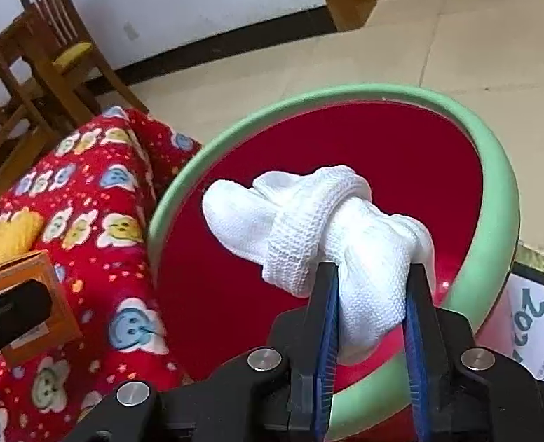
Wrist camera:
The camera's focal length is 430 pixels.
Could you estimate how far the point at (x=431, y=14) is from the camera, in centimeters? About 134.4 centimeters.
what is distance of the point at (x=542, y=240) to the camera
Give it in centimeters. The depth is 67.0 centimeters.
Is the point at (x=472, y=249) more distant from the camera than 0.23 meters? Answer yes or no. no
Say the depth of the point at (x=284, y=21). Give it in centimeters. 163.3 centimeters.
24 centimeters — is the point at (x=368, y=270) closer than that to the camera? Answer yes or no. yes
